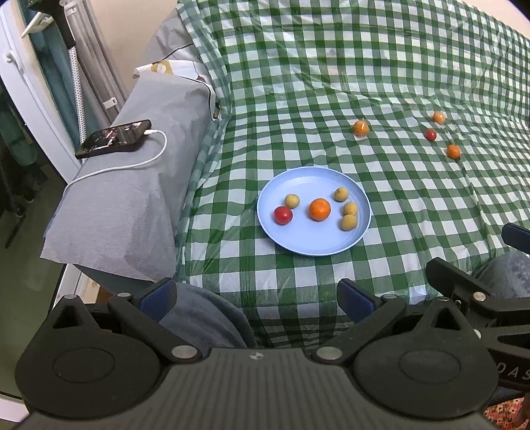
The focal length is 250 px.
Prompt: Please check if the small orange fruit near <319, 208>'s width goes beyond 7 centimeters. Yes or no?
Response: No

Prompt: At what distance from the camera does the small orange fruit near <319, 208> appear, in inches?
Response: 15.5

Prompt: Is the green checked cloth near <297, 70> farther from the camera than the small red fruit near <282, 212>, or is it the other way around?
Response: green checked cloth

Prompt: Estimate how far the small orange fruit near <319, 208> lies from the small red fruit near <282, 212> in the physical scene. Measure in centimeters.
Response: 6.1

